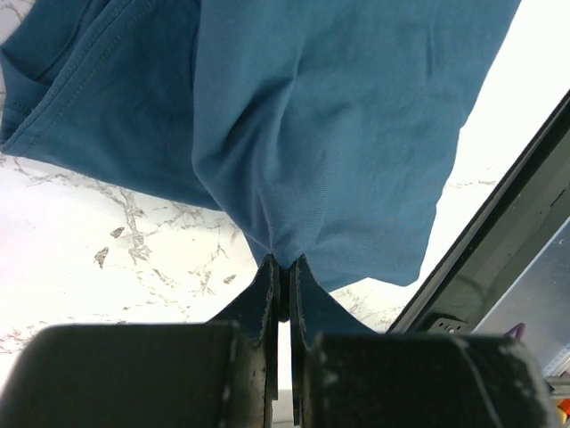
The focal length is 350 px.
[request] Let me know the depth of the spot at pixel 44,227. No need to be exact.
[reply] ~20 cm.
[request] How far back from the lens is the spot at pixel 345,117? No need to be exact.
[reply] ~18 cm.
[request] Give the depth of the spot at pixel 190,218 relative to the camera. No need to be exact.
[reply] ~23 cm.
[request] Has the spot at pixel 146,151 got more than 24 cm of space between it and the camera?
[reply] No.
